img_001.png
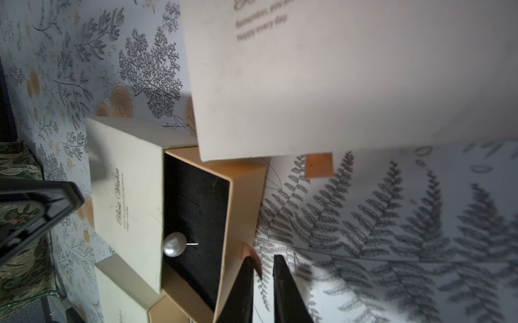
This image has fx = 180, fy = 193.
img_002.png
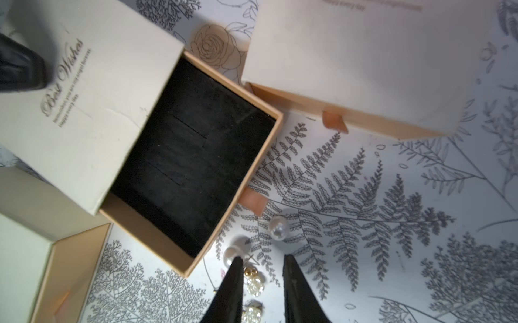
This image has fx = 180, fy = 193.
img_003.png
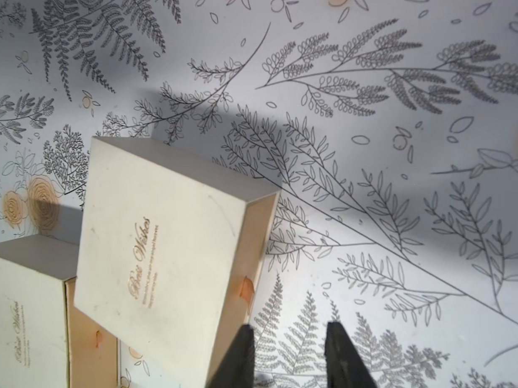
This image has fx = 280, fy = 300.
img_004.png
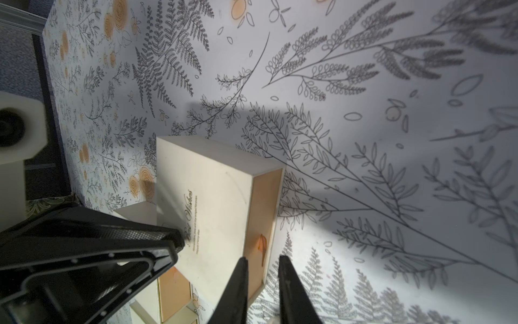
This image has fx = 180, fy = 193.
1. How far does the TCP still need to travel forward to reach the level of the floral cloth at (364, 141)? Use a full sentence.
Measured along the approach axis, the fingertips are short of the floral cloth at (364, 141) by 2.4 cm.
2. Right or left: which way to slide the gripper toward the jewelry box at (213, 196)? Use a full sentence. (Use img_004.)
The lateral correction needed for the jewelry box at (213, 196) is to the left.
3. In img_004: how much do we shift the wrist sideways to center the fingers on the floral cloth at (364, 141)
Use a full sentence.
The TCP must translate sideways to align with the floral cloth at (364, 141), by 5.1 cm right.
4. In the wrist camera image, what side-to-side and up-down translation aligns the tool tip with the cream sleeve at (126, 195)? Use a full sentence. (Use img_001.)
For a straight-on approach to the cream sleeve at (126, 195), shift the end effector 9.1 cm left and 1.6 cm up.
